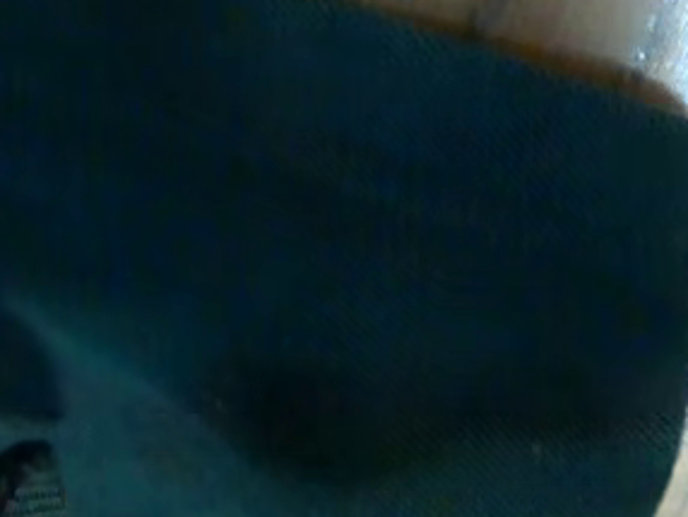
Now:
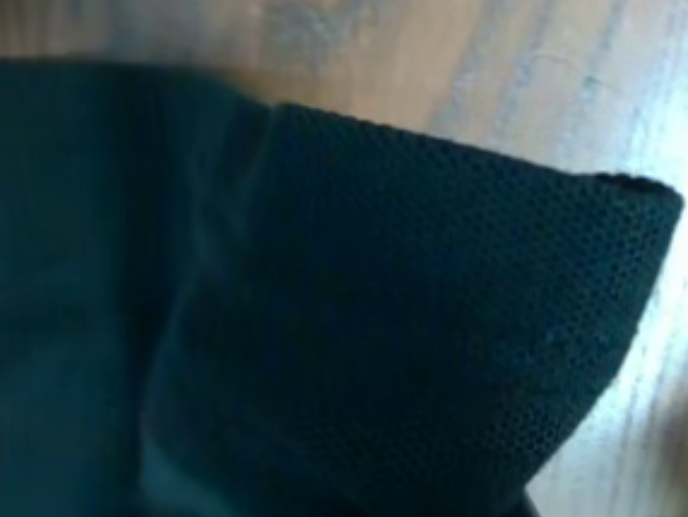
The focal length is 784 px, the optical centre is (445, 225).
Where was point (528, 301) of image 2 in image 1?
moved
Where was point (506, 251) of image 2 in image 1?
moved
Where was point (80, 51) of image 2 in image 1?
out of view
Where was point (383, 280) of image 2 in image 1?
moved
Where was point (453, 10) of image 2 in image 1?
out of view
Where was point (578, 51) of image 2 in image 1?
out of view
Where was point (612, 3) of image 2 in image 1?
out of view
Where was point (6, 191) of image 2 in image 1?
out of view
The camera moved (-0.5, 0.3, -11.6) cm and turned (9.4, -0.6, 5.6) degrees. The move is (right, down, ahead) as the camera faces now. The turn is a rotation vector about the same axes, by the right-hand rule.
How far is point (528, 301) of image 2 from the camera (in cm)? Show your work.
Same point in image 1: it moved, so can't triangulate
Depth ≈ 7.7 cm
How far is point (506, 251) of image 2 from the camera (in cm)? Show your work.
Same point in image 1: it moved, so can't triangulate
Depth ≈ 7.7 cm
